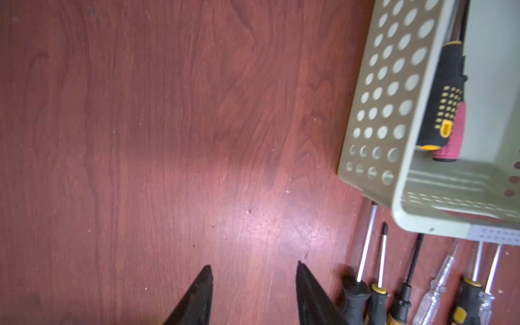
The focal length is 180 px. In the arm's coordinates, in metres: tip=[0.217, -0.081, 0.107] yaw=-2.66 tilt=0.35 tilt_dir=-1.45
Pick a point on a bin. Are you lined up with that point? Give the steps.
Bin: pixel (380, 92)
Where the gripper would land: (245, 203)
Error right in the image ≈ 0.104 m
Error up in the image ≈ 0.096 m
Image right, in the arm's axes = (cos(yaw), sin(yaw)) = (cos(-2.66), sin(-2.66)) = (-0.886, -0.463)
Image up, in the arm's axes = (-sin(yaw), cos(yaw)) = (0.463, -0.886)
Move = error right * image right + error up * image up = 0.104 * (-0.886, -0.463) + 0.096 * (0.463, -0.886) = (-0.048, -0.133) m
New position = tip + move = (0.217, -0.081) + (-0.048, -0.133) = (0.169, -0.214) m
Distance to move = sqrt((-0.048)^2 + (-0.133)^2) = 0.141 m
Lined up (within 0.02 m)? 0.141 >= 0.02, so no
